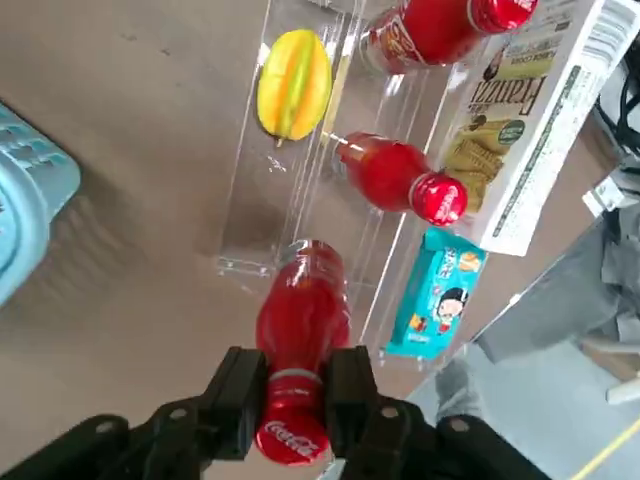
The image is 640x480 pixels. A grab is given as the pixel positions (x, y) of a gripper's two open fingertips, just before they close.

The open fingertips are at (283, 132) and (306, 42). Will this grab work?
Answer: No

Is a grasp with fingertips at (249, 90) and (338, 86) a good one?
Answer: Yes

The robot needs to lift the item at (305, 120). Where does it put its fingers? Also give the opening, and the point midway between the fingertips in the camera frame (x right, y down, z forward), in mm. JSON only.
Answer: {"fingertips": [[249, 85], [338, 88]], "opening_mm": 90, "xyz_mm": [-28, -158, 388]}

